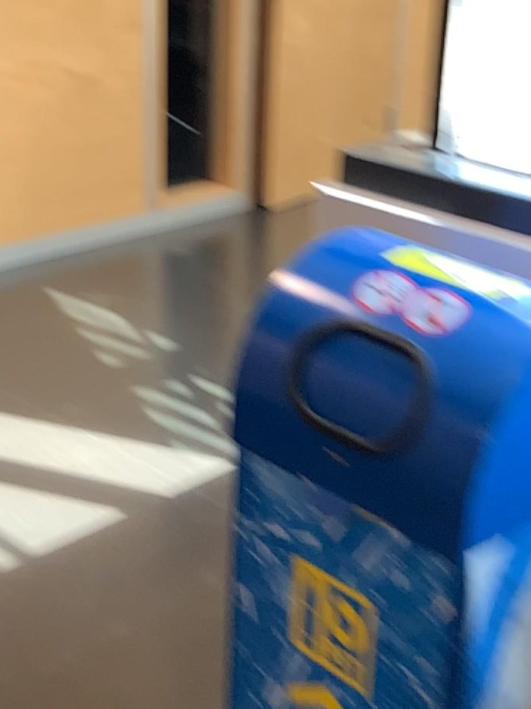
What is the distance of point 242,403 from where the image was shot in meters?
1.46

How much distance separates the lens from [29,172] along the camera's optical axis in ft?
15.1

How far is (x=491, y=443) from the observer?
125 centimetres

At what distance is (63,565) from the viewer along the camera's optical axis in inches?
110

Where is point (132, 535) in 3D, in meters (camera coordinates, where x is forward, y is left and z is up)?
(2.90, 0.31, -0.42)

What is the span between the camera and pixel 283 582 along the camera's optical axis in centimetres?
151

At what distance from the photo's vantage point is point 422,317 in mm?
1363

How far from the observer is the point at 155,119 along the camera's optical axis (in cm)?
494

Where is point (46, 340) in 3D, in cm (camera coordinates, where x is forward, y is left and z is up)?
(398, 70, 5)

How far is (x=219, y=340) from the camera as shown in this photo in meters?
4.06

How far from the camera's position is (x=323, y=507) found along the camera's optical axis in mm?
1415

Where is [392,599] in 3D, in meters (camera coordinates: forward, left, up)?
(1.37, -0.14, -0.27)
